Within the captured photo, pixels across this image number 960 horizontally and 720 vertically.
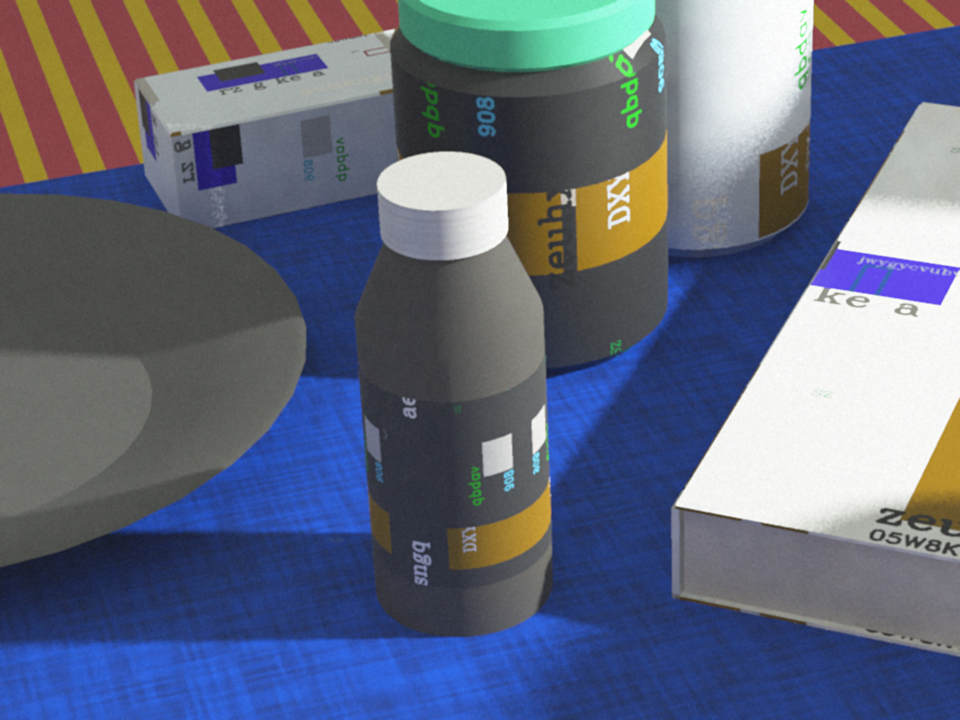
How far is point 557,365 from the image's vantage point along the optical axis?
75.4cm

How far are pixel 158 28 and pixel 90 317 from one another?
204.8cm

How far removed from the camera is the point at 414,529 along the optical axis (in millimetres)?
643

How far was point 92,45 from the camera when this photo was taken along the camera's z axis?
2.770 m

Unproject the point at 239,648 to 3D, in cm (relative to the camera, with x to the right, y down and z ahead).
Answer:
(-6.0, 7.2, 65.7)

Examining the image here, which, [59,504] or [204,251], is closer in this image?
[59,504]

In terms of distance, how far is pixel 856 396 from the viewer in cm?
69.2

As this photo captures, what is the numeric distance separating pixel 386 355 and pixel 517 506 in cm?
5.3

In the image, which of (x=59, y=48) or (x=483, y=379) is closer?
(x=483, y=379)

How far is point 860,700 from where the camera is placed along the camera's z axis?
24.73 inches

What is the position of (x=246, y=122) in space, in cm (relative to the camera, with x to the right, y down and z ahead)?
(-7.4, -7.5, 83.6)

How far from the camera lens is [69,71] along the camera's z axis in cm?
271.6

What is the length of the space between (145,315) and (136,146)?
179.6 centimetres

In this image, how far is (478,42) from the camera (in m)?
0.709

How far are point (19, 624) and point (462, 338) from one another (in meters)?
0.144

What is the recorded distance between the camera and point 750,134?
79.5cm

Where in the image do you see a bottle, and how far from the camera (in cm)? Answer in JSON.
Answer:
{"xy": [454, 404], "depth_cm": 62.2}

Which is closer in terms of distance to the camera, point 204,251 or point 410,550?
point 410,550
